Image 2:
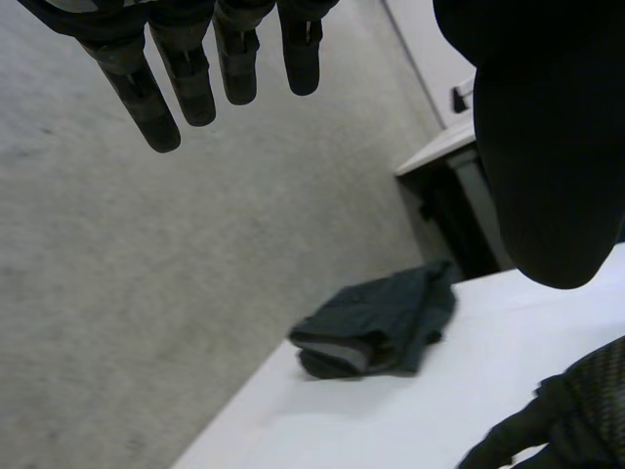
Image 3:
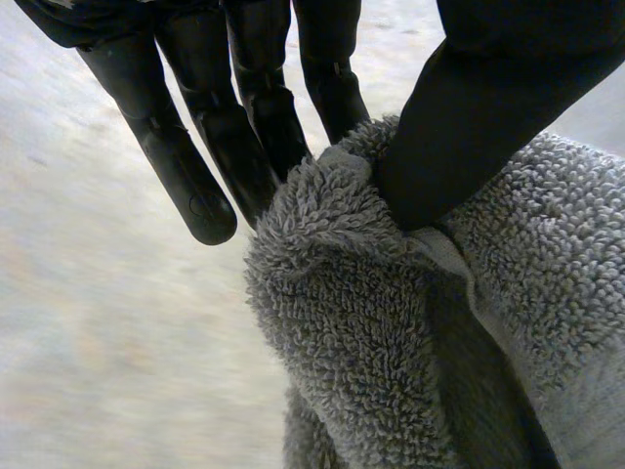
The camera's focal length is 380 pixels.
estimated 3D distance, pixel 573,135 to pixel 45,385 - 118.0 centimetres
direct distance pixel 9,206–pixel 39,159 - 8.4 centimetres
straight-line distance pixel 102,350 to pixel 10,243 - 20.4 centimetres
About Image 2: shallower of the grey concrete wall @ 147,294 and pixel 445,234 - the grey concrete wall @ 147,294
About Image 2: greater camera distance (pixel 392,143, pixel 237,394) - pixel 392,143
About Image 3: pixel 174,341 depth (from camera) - 56.7 centimetres
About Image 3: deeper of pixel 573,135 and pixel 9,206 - pixel 573,135
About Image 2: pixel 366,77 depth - 182.1 centimetres
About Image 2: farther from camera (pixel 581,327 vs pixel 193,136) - pixel 193,136
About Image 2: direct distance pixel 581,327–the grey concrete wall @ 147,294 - 66.6 centimetres
